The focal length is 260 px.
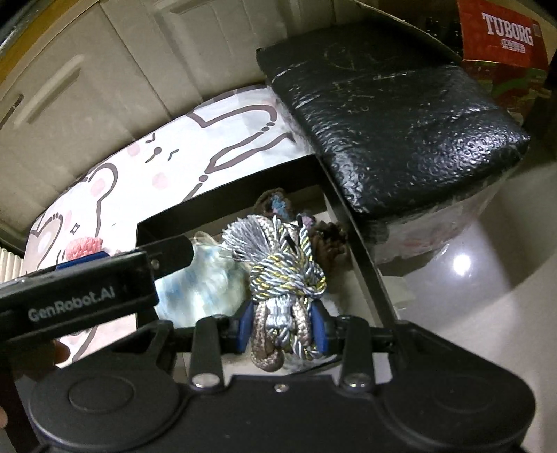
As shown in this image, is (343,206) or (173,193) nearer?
(343,206)

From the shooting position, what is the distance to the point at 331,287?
0.238 m

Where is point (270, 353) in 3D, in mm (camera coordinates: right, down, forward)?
(-7, 59, 127)

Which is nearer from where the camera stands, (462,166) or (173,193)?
(462,166)

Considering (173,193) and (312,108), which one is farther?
(173,193)

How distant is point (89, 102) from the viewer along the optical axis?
0.320 meters

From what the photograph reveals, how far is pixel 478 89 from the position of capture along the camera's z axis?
0.206m

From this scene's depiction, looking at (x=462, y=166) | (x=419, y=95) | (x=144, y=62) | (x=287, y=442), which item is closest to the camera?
(x=287, y=442)

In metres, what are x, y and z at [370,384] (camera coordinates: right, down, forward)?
(0.021, 0.034, 0.053)

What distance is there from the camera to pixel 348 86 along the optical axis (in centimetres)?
24.6

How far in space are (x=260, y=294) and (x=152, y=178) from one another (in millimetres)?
329

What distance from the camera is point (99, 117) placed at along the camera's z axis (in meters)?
0.358

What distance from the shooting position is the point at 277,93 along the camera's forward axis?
29.5cm

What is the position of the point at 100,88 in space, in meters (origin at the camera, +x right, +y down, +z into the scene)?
(-0.322, -0.269, 0.308)

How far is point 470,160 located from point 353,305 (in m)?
0.178

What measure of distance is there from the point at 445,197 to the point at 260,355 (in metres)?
0.195

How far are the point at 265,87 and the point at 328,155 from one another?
0.932 ft

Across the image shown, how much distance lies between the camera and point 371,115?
22.6cm

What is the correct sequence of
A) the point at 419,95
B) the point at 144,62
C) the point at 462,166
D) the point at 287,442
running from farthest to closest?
the point at 144,62, the point at 419,95, the point at 462,166, the point at 287,442

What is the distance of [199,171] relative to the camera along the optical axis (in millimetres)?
348

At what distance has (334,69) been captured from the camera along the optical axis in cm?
26.4

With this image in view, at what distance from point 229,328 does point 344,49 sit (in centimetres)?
36.3
